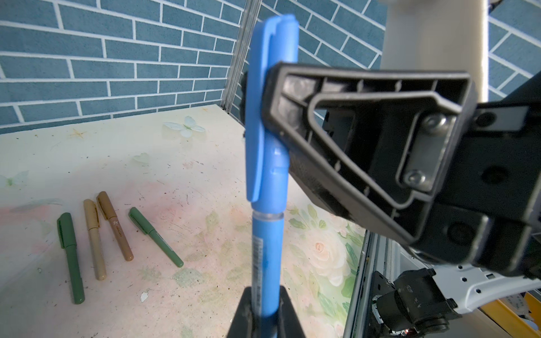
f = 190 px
**Is the green pen at (70, 254) nearer than 10 cm to the camera or not?**
no

**Which is closer to where the photo was taken from, the blue pen at (268, 257) or the worktop at (175, 163)? Reply in plain English.**
the blue pen

**Please report the distance between the lens and the spot at pixel (167, 281). (Unit: centimetres) Reply in plain English.**
Maybe 30.8 cm.

**What is the depth value of the spot at pixel (152, 326)? (Unit: centimetres) Reply in plain English.**
26.6 cm or so.

**Say whether the spot at pixel (183, 76) sits closer to the lens than the spot at pixel (284, 105) does.**
no

